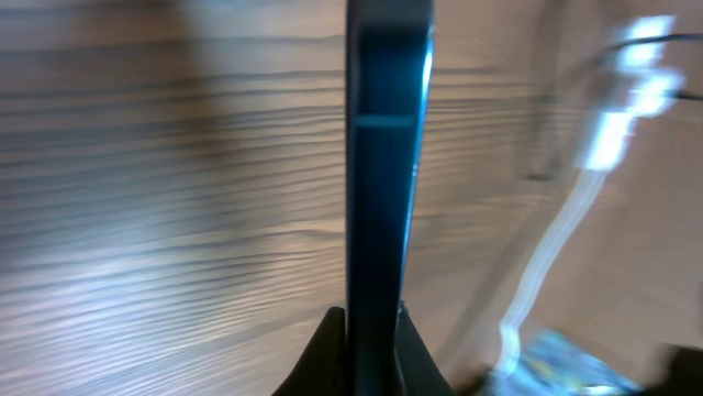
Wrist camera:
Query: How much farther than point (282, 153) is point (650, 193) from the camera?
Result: ~61.9cm
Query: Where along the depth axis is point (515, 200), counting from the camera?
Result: ~41.2cm
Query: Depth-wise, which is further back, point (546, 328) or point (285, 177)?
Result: Point (546, 328)
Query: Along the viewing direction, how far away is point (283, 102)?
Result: ~17.3cm
